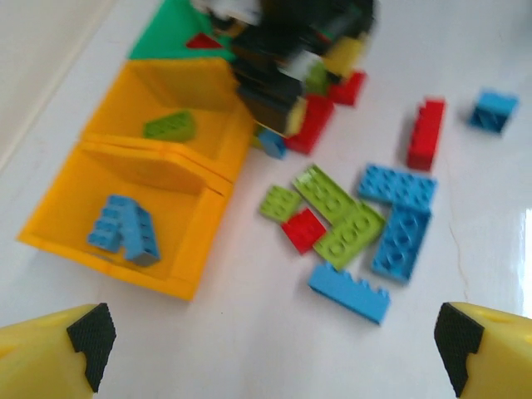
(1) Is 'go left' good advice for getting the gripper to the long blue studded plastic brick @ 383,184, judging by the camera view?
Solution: no
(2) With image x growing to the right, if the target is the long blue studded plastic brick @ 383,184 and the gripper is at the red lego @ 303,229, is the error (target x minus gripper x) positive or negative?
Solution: positive
